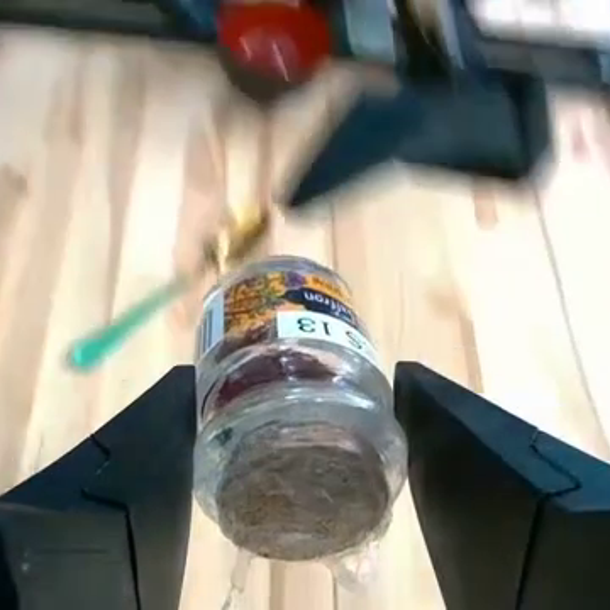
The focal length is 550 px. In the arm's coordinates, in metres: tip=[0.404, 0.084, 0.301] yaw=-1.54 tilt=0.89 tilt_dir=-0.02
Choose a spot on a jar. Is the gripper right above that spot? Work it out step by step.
Jar: pixel (290, 407)
Where the gripper would land: (308, 396)
Error right in the image: about -0.006 m
Error up in the image: about -0.008 m
Image right, in the arm's axes = (cos(yaw), sin(yaw)) = (cos(-1.54), sin(-1.54)) = (0.031, -1.000)
Image up, in the arm's axes = (-sin(yaw), cos(yaw)) = (1.000, 0.031)
Move = error right * image right + error up * image up = -0.006 * (0.031, -1.000) + (-0.008) * (1.000, 0.031) = (-0.008, 0.006) m
New position = tip + move = (0.404, 0.084) + (-0.008, 0.006) = (0.396, 0.090) m
Distance to move = sqrt((-0.008)^2 + 0.006^2) = 0.010 m
Lined up (within 0.02 m)? 0.010 < 0.02, so yes
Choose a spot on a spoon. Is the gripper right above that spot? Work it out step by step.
Spoon: pixel (160, 300)
Where the gripper would land: (308, 396)
Error right in the image: about -0.071 m
Error up in the image: about 0.190 m
Image right, in the arm's axes = (cos(yaw), sin(yaw)) = (cos(-1.54), sin(-1.54)) = (0.031, -1.000)
Image up, in the arm's axes = (-sin(yaw), cos(yaw)) = (1.000, 0.031)
Move = error right * image right + error up * image up = -0.071 * (0.031, -1.000) + 0.190 * (1.000, 0.031) = (0.188, 0.077) m
New position = tip + move = (0.404, 0.084) + (0.188, 0.077) = (0.592, 0.161) m
Distance to move = sqrt(0.188^2 + 0.077^2) = 0.203 m
Lined up (within 0.02 m)? 0.203 >= 0.02, so no
